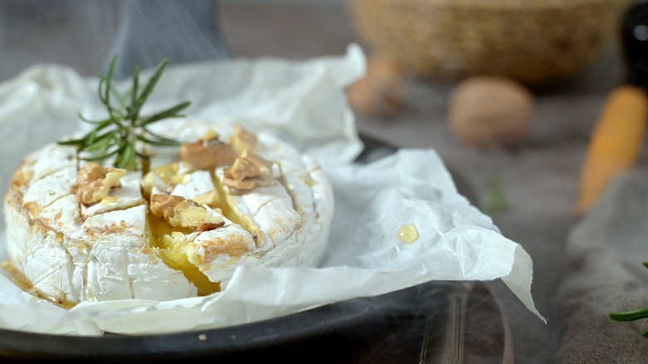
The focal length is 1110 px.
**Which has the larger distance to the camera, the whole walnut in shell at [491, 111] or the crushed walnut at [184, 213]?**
The whole walnut in shell.

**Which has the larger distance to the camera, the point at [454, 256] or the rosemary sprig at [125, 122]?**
The rosemary sprig at [125, 122].

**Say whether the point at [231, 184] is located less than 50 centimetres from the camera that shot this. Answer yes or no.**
Yes.

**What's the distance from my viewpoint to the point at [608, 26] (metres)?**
0.581 metres.

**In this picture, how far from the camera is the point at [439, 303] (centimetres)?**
34.5 centimetres.

